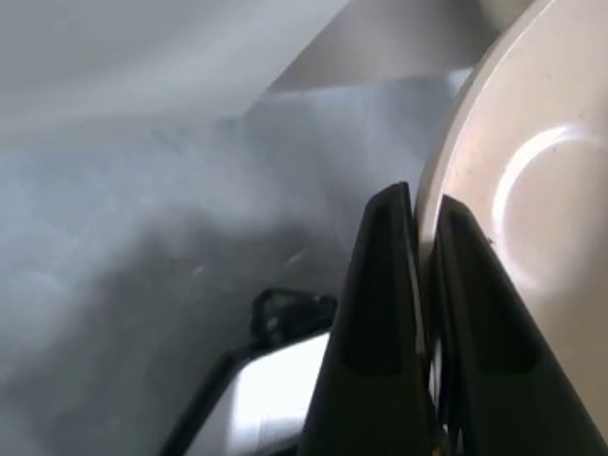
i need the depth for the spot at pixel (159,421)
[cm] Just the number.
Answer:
73.6
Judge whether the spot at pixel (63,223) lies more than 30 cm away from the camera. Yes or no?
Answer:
Yes
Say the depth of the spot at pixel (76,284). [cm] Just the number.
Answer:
68.5
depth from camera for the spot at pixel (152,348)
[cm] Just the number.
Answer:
72.2
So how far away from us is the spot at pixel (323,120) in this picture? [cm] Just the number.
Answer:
77.3
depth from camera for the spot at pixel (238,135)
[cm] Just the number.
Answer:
73.5
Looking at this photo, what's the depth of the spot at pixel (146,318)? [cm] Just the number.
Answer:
71.7
